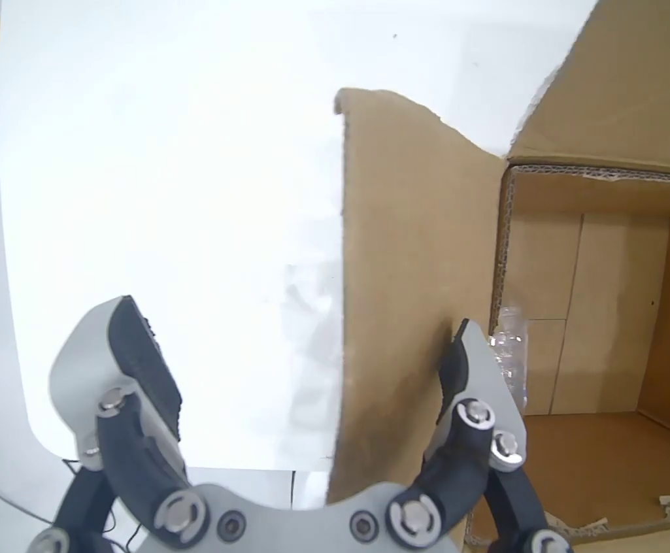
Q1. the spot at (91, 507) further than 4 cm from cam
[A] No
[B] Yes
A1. B

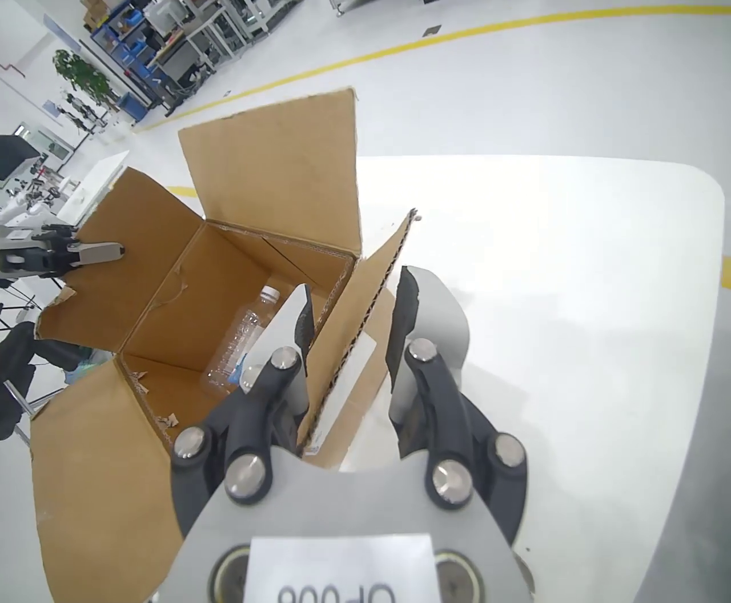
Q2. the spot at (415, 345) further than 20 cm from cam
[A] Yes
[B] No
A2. B

